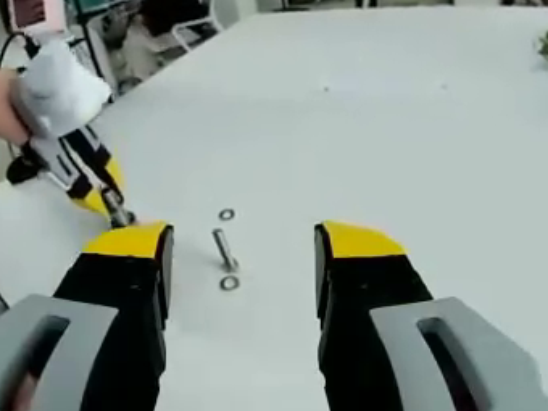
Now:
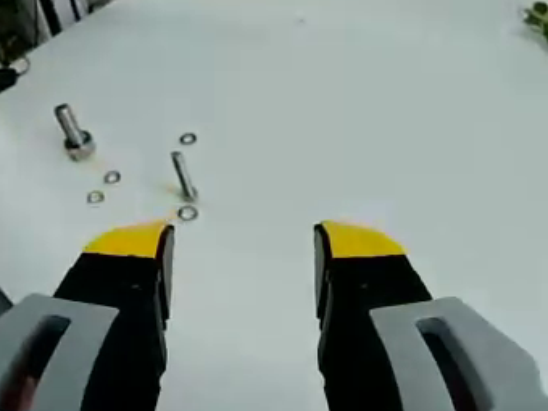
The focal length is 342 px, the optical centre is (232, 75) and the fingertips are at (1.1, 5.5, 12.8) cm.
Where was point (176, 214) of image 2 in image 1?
[218, 284]
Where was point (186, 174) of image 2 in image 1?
[226, 247]
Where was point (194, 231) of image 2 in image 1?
[235, 300]
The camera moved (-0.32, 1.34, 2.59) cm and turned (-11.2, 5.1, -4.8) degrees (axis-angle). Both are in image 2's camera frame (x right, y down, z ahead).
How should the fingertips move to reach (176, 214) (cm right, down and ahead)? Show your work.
Match in image 1: (218, 284)
Lens distortion: too large to triangulate
Depth by eye ≈ 29.1 cm
Right of the camera ≈ -5.2 cm
Down from the camera ≈ 12.7 cm
From the fingertips = (right, down, depth) - fingertips = (-5.2, 12.7, 29.1) - (1.1, 5.5, 12.8) = (-6.3, 7.2, 16.3) cm
Between the fingers? no
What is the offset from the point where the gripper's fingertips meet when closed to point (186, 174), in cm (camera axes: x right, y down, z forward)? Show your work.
Match in image 1: (226, 247)
Lens distortion: too large to triangulate
Depth by eye ≈ 28.8 cm
Right of the camera ≈ -4.1 cm
Down from the camera ≈ 8.7 cm
From the fingertips = (right, down, depth) - fingertips = (-4.1, 8.7, 28.8) - (1.1, 5.5, 12.8) = (-5.2, 3.2, 16.0) cm
Between the fingers? no
